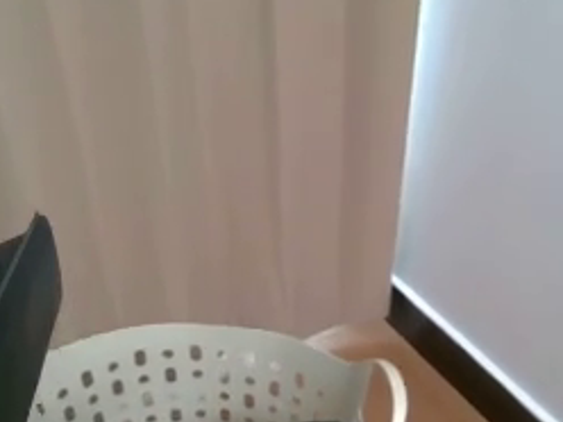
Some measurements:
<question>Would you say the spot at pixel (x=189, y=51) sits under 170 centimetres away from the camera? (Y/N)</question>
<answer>Y</answer>
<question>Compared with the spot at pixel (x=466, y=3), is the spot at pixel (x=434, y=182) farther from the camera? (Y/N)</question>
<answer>Y</answer>
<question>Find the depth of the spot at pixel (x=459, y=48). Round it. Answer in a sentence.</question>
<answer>In this image, the depth of the spot at pixel (x=459, y=48) is roughly 101 centimetres.</answer>
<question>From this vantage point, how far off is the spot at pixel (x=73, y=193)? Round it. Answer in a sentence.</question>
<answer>The spot at pixel (x=73, y=193) appears at a camera distance of 94 centimetres.</answer>
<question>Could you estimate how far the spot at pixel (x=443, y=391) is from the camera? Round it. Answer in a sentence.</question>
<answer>Relative to the camera, the spot at pixel (x=443, y=391) sits at a depth of 117 centimetres.</answer>
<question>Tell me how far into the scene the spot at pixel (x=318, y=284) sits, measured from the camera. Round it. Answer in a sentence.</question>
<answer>The depth of the spot at pixel (x=318, y=284) is 124 centimetres.</answer>
